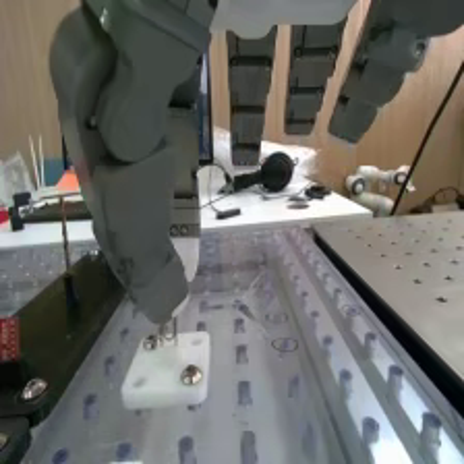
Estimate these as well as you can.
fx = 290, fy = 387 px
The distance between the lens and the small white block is 131 millimeters.
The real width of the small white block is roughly 40 millimeters.
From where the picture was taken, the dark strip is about 172 millimeters away.
